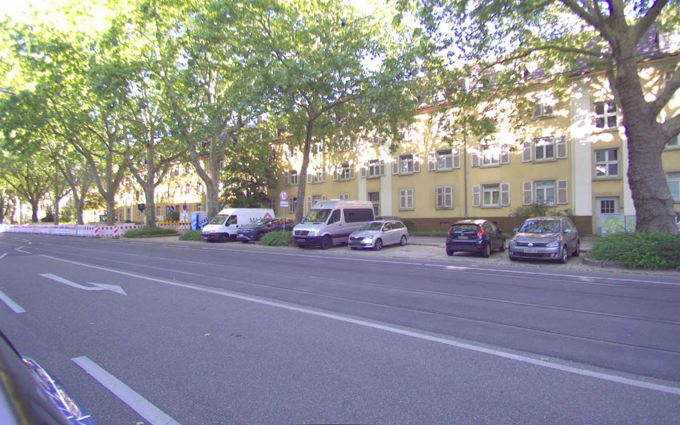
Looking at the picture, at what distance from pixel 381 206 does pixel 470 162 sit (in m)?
8.36

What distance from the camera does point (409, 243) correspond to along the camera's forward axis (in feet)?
69.5

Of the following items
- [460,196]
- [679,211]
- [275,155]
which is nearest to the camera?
[679,211]

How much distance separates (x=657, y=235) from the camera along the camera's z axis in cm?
1110

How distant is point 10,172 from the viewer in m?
56.6

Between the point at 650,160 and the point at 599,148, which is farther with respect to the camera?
the point at 599,148

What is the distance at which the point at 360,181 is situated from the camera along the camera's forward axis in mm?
33066

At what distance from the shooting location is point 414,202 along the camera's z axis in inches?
1169

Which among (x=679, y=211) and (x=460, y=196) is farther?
(x=460, y=196)

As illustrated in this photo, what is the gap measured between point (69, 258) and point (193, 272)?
8.73 metres

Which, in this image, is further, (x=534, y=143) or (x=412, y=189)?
(x=412, y=189)

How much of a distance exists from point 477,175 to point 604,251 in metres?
15.7

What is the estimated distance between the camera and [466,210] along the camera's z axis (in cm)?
2705

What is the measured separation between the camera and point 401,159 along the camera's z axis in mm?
30892

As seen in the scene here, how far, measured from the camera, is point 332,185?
3533 centimetres

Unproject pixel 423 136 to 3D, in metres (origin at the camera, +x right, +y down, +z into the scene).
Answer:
(7.35, -6.01, 29.38)

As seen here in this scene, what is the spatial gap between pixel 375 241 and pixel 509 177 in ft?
44.4

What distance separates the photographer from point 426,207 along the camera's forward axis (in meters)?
29.1

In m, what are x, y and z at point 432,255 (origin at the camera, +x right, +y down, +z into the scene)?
(4.26, 1.87, 15.45)

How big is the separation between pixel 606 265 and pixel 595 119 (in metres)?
15.5

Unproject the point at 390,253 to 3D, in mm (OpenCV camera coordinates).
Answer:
(2620, 1933, 16706)

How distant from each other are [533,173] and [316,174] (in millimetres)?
20228

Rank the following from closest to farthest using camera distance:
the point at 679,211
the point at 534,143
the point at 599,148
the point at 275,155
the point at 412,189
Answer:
the point at 679,211
the point at 599,148
the point at 534,143
the point at 412,189
the point at 275,155
